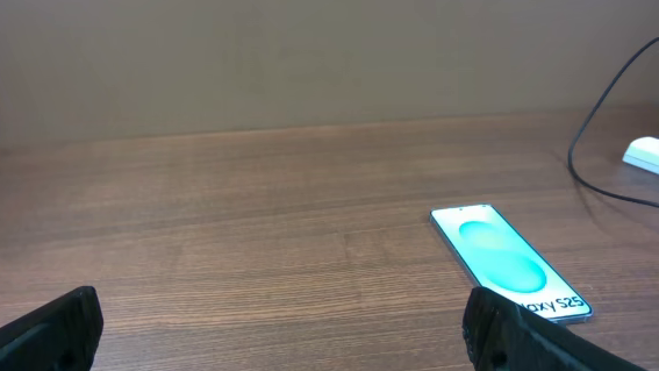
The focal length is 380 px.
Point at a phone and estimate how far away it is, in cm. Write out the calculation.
Position in the image: (505, 265)
Edges: (448, 208), (559, 321)
Span in the image = sqrt((559 - 448)**2 + (321 - 208)**2) = 158 px
Actual span ~ 14.0 cm
Depth = focal length * actual span / span in the image = 380 * 14.0 / 158 = 33.7 cm
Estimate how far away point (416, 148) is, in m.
0.538
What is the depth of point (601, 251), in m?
0.345
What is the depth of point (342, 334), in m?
0.283
